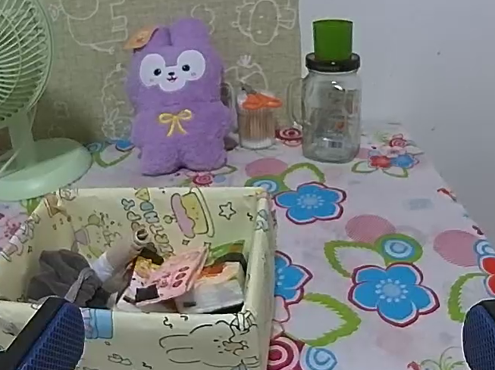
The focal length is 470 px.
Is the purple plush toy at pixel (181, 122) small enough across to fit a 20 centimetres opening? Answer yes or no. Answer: Yes
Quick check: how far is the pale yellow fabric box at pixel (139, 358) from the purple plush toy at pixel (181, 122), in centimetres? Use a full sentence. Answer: The actual distance between the pale yellow fabric box at pixel (139, 358) and the purple plush toy at pixel (181, 122) is close to 38.4 centimetres.
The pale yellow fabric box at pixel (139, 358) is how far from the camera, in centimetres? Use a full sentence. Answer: From the lens, the pale yellow fabric box at pixel (139, 358) is about 25.8 centimetres away.
